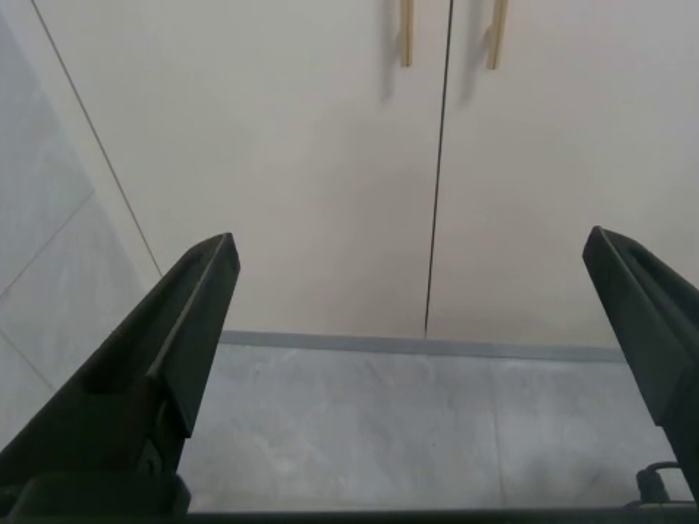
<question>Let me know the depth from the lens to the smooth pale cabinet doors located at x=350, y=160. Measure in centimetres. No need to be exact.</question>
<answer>The depth is 54 centimetres.</answer>
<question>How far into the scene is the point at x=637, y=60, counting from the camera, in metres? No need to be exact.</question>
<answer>Roughly 0.43 metres.</answer>
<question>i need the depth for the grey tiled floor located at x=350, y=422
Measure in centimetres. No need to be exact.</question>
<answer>Close to 77 centimetres.</answer>
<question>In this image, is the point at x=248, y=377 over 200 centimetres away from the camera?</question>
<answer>no</answer>
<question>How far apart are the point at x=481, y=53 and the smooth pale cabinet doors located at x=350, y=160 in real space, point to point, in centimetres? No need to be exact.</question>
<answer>That's roughly 18 centimetres.</answer>
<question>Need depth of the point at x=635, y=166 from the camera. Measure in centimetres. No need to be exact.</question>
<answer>Looks like 50 centimetres.</answer>
